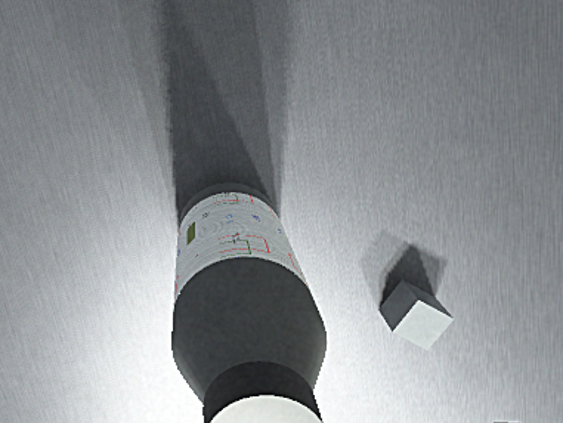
Q: Could you estimate how far the cube at (x=415, y=315) is from the camera? (in centimetres) Leave out the unit.
A: 26.8
Q: Guess how far the bottle at (x=248, y=340) is from the lens. (in centimetres) Leave out the unit.
A: 14.7
Q: How distant is point (x=381, y=392) from the bottle at (x=248, y=340)? (in centimetres) Leave out the unit.
A: 18.0
Q: How far from the camera would you say point (x=381, y=392) is? (in centimetres) Leave out the unit.
A: 30.6
Q: Taking depth into account, what's the distance between the cube at (x=415, y=315) and point (x=500, y=73)? (in centimetres) Leave out the unit.
A: 11.3
Q: closer one? point (x=99, y=19) / point (x=84, y=264)
A: point (x=99, y=19)
Q: Give me the depth of point (x=500, y=73). (in centimetres) Leave out the unit.
A: 25.4
